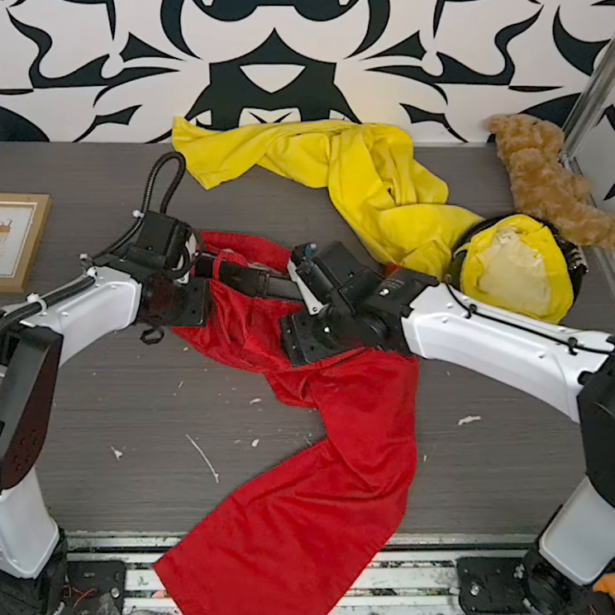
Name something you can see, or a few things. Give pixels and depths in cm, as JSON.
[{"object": "black belt on yellow trousers", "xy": [576, 263], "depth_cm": 102.7}, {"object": "brown teddy bear", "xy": [544, 183], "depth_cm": 106.9}]
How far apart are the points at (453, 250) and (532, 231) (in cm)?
15.3
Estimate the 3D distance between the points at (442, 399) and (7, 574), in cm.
59.3
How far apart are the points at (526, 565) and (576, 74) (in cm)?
83.8
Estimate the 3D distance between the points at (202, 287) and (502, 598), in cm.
52.5
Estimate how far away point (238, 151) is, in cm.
119.7
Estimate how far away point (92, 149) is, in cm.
123.8
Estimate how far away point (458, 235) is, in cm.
103.0
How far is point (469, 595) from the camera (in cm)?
74.9
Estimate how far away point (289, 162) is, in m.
1.135
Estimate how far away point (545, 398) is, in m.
0.515
